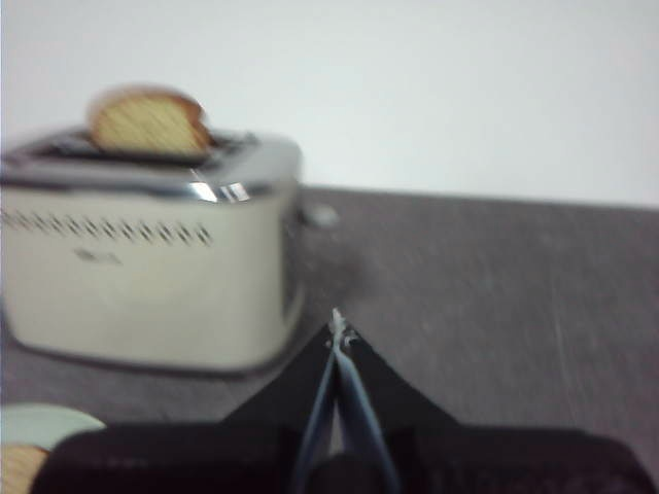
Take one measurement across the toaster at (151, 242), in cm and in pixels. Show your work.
Physical size ≈ 17.2 cm
Edges: (150, 365), (153, 154)
Size in the image = √((153 − 150)² + (365 − 154)²) = 211 px
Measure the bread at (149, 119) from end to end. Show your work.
Physical size ≈ 8.9 cm
Edges: (89, 117), (201, 122)
Size in the image = √((201 − 89)² + (122 − 117)²) = 112 px
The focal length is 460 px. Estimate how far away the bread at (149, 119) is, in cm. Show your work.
Depth = focal length × physical size / size in the image = 460 × 8.9 / 112 = 36.6 cm
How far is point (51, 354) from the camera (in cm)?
41.4
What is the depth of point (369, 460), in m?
0.087
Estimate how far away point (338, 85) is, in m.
0.708
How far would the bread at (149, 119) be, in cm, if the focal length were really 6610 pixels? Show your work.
Depth = focal length × physical size / size in the image = 6610 × 8.9 / 112 = 525.3 cm
